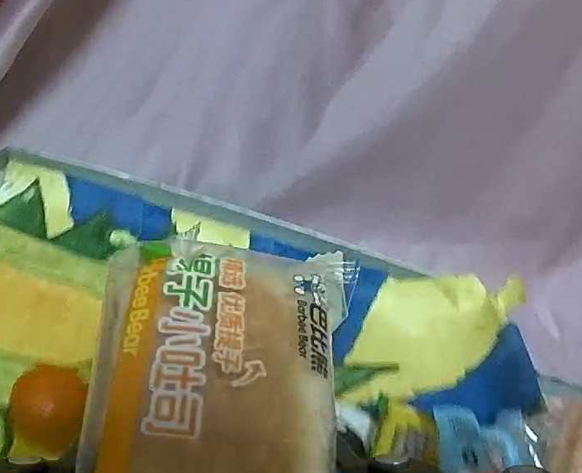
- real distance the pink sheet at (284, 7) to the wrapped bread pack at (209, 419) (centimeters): 38.9
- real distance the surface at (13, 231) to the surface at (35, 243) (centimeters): 1.7
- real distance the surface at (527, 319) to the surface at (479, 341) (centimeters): 21.7
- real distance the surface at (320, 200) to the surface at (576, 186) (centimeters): 25.0
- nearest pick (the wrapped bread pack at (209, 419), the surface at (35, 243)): wrapped bread pack at (209, 419)
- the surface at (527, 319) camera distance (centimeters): 57.5
